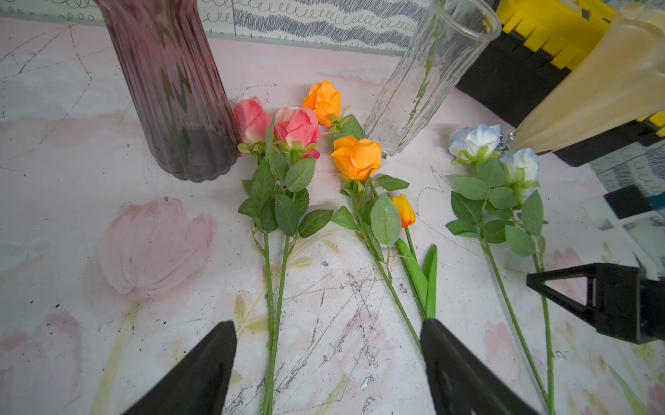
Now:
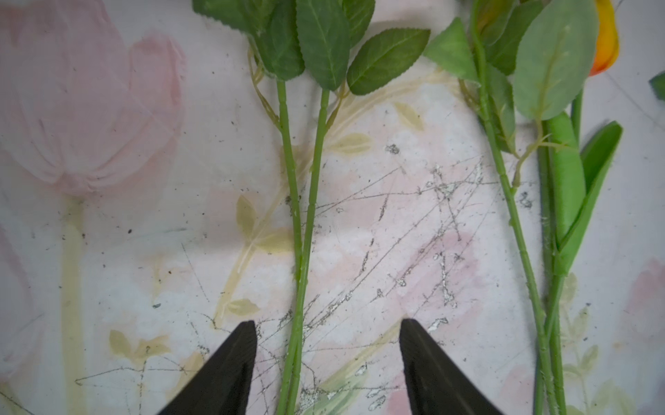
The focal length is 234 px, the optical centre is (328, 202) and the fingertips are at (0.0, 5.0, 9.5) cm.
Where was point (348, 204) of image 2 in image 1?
[302, 296]
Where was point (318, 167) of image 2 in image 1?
[284, 275]
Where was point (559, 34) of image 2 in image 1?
[384, 211]
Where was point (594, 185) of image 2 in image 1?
[430, 276]
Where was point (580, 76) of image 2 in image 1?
[398, 226]
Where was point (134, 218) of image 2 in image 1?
[170, 313]
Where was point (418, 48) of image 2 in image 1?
[328, 217]
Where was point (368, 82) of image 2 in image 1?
[308, 232]
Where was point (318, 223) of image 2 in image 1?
[284, 310]
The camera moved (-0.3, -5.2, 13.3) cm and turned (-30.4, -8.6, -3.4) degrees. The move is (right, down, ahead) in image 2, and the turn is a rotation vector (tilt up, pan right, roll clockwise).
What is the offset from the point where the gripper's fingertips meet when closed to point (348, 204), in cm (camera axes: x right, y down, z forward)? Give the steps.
Match in image 1: (302, 296)
Lens distortion: small, but non-square pixels can throw off triangulation
Depth by eye ≈ 16.1 cm
Right of the camera = (x − centre x) × depth ÷ focal length = (348 − 328) × 16.1 ÷ 234 = 1.4 cm
Down from the camera = (y − centre y) × depth ÷ focal length = (204 − 202) × 16.1 ÷ 234 = 0.1 cm
Offset = (right, down, depth) − fingertips = (1.4, 0.1, 16.1) − (0.0, 5.0, 9.5) = (1.4, -4.9, 6.6) cm
Would closing now pinch that exact spot? no
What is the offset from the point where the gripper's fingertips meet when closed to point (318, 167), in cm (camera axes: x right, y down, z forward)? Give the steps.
Match in image 1: (284, 275)
Lens distortion: small, but non-square pixels can throw off triangulation
Depth by eye ≈ 14.5 cm
Right of the camera ≈ -0.6 cm
Down from the camera ≈ -2.0 cm
Offset = (right, down, depth) − fingertips = (-0.6, -2.0, 14.5) − (0.0, 5.0, 9.5) = (-0.6, -7.0, 5.0) cm
Would closing now pinch that exact spot? no
